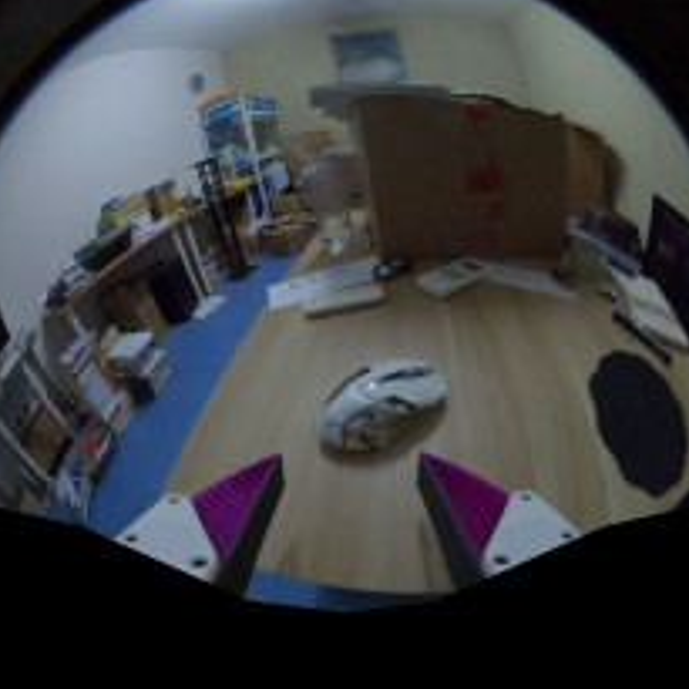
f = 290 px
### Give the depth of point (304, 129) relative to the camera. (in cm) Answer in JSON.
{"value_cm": 292.4}

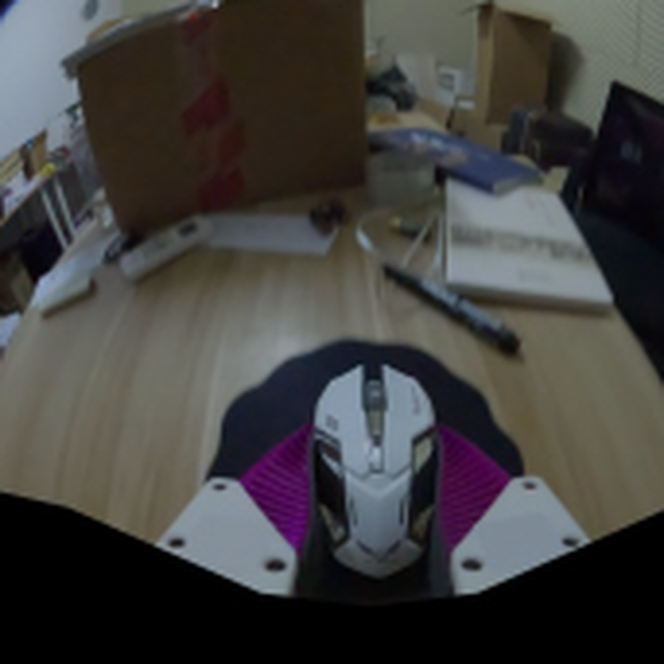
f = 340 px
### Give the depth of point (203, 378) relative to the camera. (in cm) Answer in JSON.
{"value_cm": 26.7}

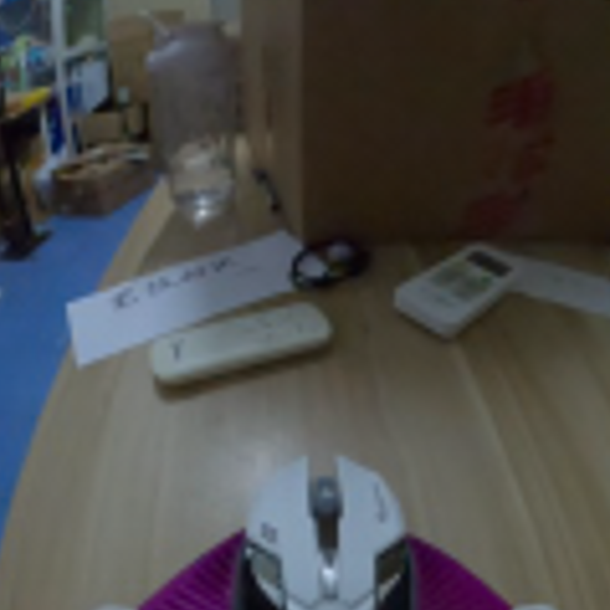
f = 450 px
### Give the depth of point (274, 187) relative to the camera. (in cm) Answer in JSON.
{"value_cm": 50.0}

